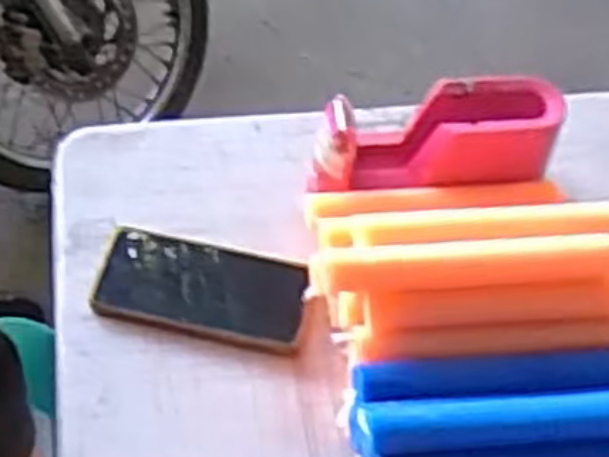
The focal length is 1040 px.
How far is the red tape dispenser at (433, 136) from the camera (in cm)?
78.9
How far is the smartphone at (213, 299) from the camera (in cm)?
78.5
